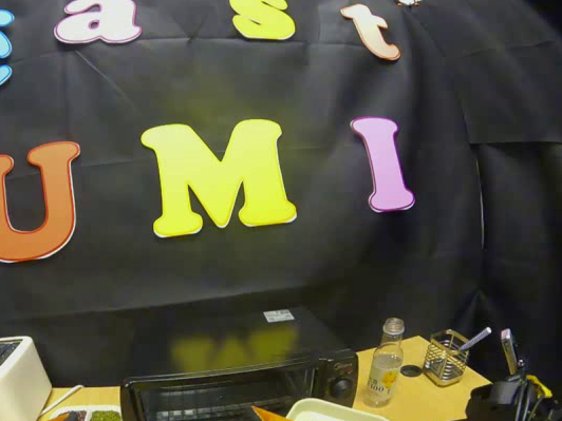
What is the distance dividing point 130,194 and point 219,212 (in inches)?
7.78

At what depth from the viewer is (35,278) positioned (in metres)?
0.55

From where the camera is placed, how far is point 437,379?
551mm

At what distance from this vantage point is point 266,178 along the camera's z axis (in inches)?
30.77

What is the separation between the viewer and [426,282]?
905 mm

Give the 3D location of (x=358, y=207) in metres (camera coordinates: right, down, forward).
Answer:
(0.198, -0.015, 0.844)

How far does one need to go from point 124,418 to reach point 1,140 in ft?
2.29

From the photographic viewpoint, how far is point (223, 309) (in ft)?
2.30

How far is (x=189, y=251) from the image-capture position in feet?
2.27

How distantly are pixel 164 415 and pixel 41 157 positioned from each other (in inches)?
25.17

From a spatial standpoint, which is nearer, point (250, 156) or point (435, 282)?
point (250, 156)

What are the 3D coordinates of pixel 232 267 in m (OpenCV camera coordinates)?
(-0.104, 0.141, 0.722)

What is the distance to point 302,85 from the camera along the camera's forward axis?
0.84 meters

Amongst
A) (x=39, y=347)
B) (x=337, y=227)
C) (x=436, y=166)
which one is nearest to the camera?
(x=39, y=347)

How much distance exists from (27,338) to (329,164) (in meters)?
0.81

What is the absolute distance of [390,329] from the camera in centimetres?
51.1

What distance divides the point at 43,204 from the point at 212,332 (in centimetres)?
47.0

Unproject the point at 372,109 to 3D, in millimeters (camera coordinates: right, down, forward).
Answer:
(272, -321, 888)

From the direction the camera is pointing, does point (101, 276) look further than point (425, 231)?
No

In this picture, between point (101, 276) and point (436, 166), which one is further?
point (436, 166)

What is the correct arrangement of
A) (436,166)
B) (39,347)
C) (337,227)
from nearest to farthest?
(39,347)
(337,227)
(436,166)

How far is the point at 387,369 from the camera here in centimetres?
49.2

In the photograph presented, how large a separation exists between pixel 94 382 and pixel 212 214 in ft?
1.69
